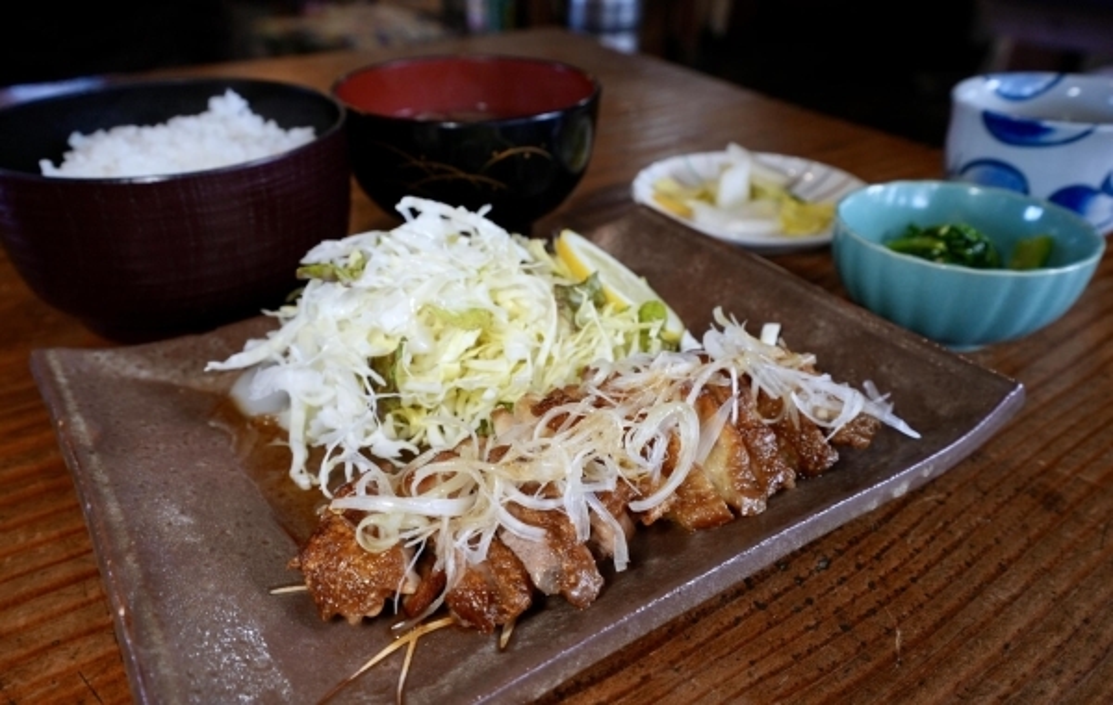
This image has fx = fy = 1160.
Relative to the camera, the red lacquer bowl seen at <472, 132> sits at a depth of 45.3 centimetres.
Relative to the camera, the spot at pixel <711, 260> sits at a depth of 46.3 centimetres.
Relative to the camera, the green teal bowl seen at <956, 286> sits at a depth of 41.9 centimetres.
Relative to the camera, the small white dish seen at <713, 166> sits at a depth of 57.8 centimetres.
